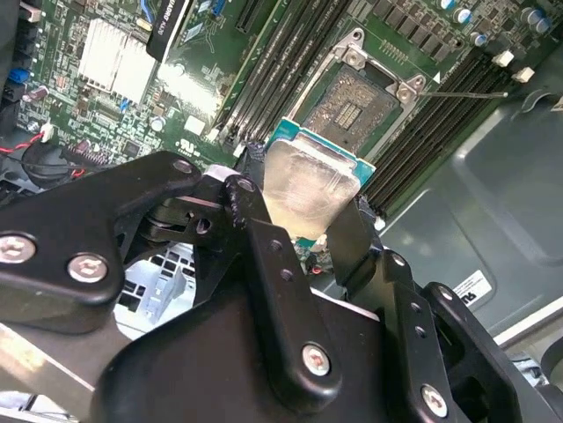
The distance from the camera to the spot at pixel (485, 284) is 20.5 cm.
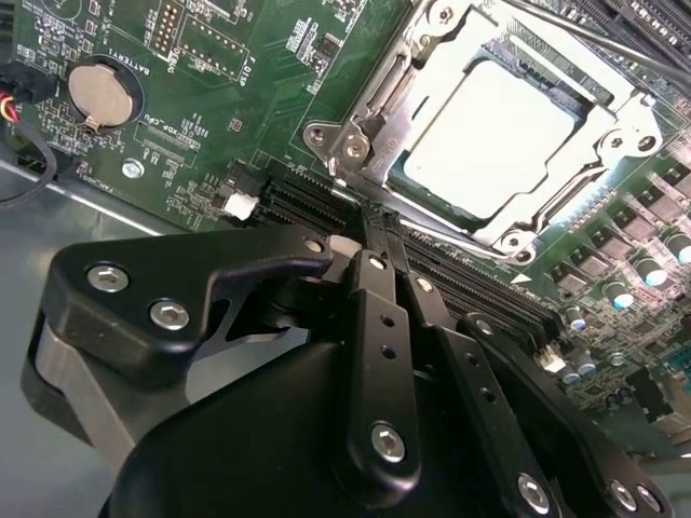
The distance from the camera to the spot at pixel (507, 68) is 12.3 cm.
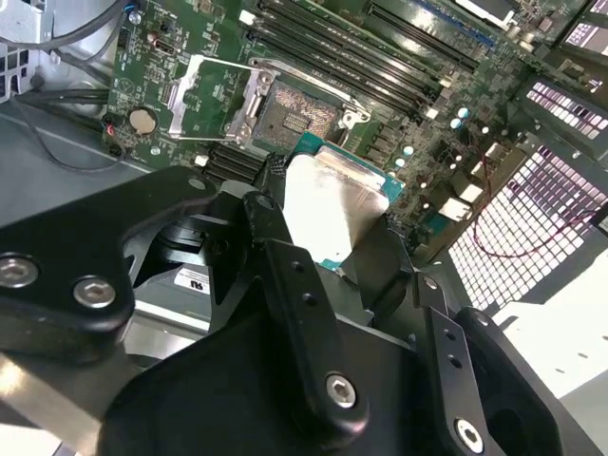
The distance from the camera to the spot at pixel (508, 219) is 27.5 cm.
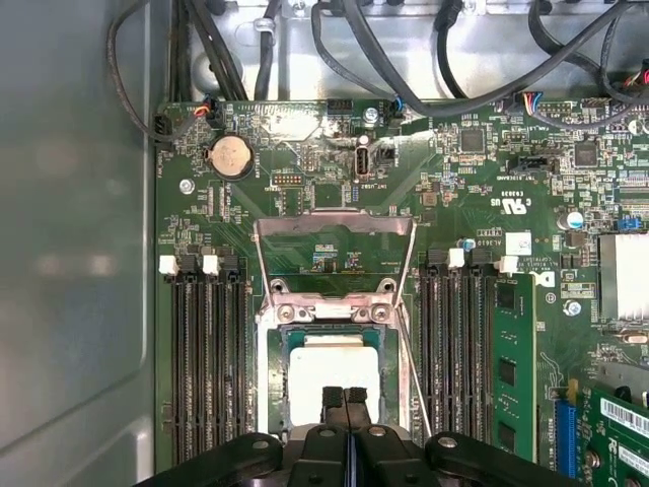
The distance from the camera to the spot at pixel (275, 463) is 10.1 cm.
